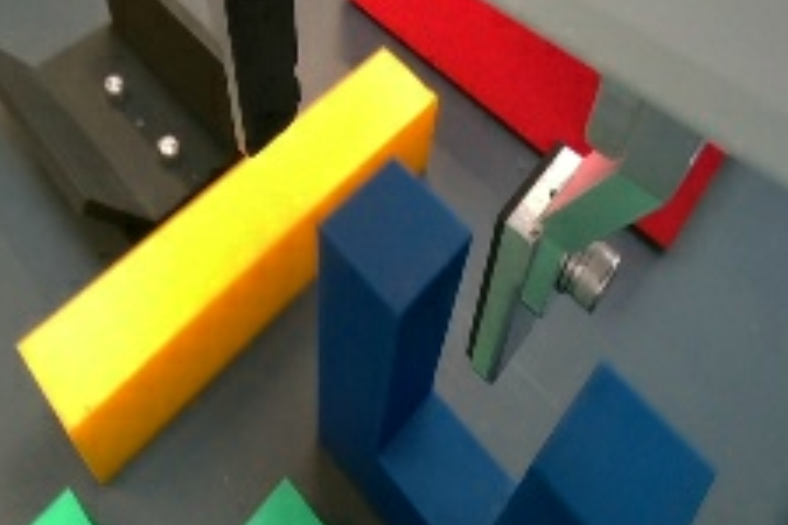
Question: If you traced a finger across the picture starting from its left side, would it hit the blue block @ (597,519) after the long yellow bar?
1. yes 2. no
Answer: 1

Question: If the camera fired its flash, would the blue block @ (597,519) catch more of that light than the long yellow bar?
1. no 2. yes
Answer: 2

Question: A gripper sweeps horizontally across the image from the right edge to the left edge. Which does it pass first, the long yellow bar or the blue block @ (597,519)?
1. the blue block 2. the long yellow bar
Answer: 1

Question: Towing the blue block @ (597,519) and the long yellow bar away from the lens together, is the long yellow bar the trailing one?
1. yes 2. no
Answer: 2

